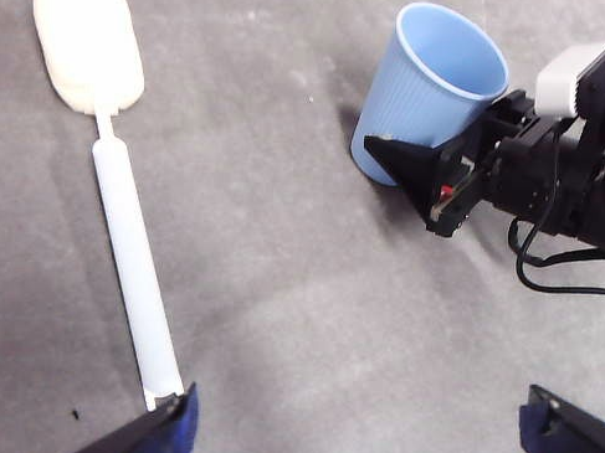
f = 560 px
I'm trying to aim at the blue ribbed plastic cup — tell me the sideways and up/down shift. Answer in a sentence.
Lining up the fingers on the blue ribbed plastic cup means moving them 3.4 cm to the right and 6.9 cm up.
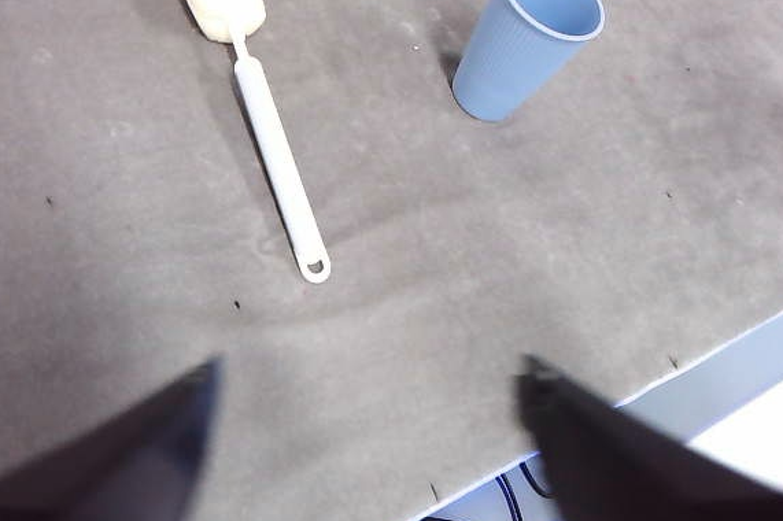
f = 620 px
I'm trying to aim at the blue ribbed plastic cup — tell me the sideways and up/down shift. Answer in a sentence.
Lining up the fingers on the blue ribbed plastic cup means moving them 10.7 cm to the right and 6.8 cm up.
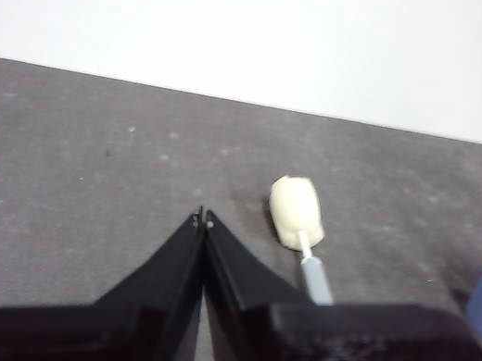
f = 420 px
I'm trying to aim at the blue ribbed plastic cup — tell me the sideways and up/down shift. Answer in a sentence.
Lining up the fingers on the blue ribbed plastic cup means moving them 27.6 cm to the right and 23.6 cm down.
